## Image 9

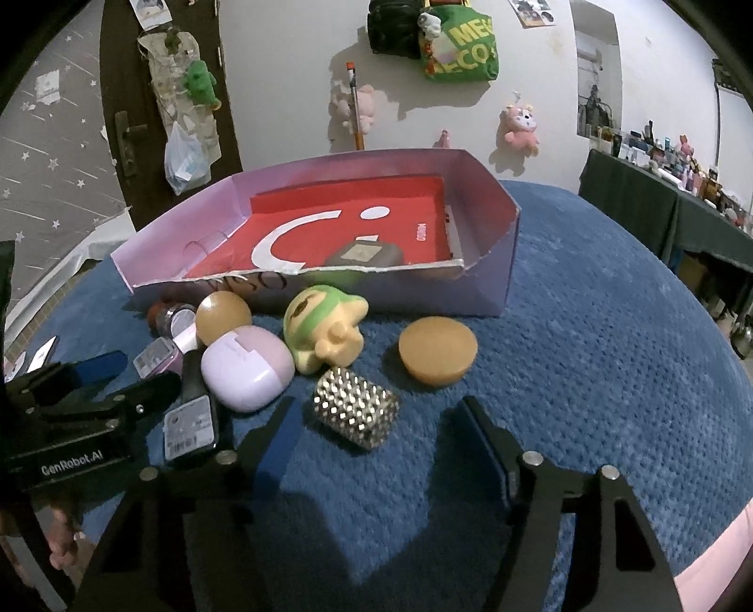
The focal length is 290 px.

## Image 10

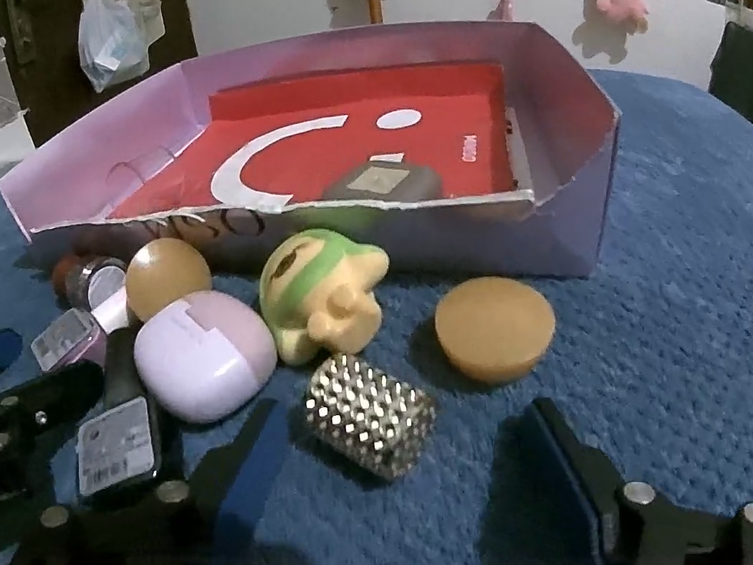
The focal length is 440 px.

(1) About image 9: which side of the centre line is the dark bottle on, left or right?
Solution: Left
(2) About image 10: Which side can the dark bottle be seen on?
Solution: Left
